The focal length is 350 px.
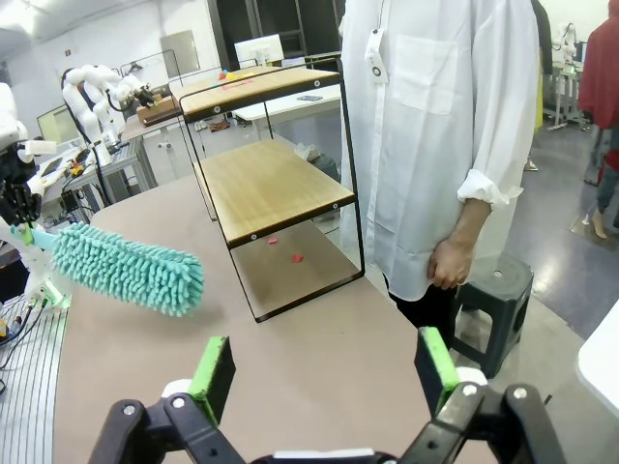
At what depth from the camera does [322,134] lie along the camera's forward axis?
12.590ft

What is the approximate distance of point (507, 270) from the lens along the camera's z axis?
109.7cm

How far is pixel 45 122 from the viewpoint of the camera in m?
2.425

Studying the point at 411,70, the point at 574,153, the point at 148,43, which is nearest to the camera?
the point at 411,70

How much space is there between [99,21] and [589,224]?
276.65 inches

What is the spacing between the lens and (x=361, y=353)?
472mm

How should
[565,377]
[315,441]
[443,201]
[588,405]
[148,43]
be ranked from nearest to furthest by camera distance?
[315,441]
[443,201]
[588,405]
[565,377]
[148,43]

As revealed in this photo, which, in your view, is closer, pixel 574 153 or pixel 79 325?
pixel 79 325

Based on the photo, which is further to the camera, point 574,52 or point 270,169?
point 574,52

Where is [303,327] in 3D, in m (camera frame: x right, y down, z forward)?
(-0.010, 0.135, 0.533)

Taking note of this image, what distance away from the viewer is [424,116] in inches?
22.86

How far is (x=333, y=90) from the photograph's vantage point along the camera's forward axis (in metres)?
2.079

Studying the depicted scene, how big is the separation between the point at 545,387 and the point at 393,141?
3.628 ft

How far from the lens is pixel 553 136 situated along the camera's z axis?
2909 mm

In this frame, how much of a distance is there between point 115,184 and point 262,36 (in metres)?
5.388

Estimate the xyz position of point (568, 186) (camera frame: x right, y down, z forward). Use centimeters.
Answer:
(195.1, -41.0, 209.9)

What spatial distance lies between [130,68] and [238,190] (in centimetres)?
613.9

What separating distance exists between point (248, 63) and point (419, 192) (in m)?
5.121

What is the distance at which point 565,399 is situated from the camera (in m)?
0.946

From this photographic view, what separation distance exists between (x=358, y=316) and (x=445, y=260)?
241 mm

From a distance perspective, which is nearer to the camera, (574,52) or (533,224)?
(533,224)

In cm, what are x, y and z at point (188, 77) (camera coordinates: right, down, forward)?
(-227.2, -304.0, 576.4)

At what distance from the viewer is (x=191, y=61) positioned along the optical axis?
565.8 centimetres
